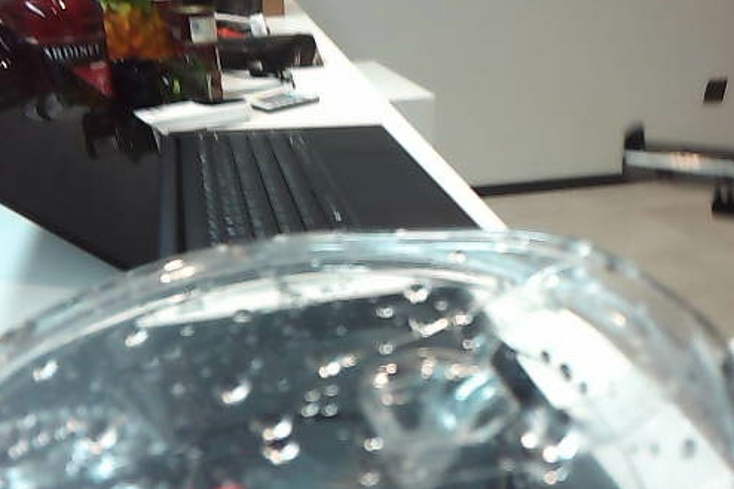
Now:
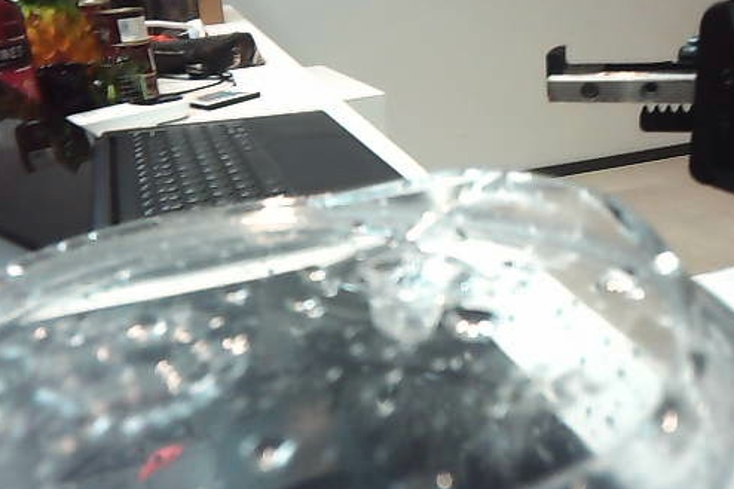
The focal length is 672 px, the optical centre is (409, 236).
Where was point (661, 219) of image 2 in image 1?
[702, 241]
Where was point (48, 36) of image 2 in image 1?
[122, 31]
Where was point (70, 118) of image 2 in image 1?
[138, 113]
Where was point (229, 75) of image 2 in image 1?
[289, 75]
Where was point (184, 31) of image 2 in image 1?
[247, 26]
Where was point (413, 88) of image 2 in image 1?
[463, 90]
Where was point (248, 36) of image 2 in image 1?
[310, 38]
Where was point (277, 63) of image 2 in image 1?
[333, 63]
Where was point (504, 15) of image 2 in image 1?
[561, 23]
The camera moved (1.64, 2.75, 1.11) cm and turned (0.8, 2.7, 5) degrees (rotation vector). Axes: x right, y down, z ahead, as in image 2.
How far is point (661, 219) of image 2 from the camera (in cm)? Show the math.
In image 1: (702, 241)
Lens distortion: small
Without the rotation = (702, 241) rotated by (-0.8, -2.7, -5) degrees = (665, 226)
Disparity in y = 226 - 219 = 7 px, too small to triangulate
Depth ≈ 229.2 cm
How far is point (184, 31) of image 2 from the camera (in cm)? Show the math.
In image 1: (247, 26)
Lens distortion: small
Without the rotation = (247, 26) rotated by (-0.8, -2.7, -5) degrees = (196, 50)
Disparity in y = 50 - 31 = 19 px
Pixels from centre = 50 - 236 = -186 px
Depth = (focal length · move down - pixels from centre · move ahead) / disparity = (672 · 2.75 - (-186) · 1.11) / 19 = (1848 - (-206.46)) / 19 = 2054.46 / 19 = 108.1 cm
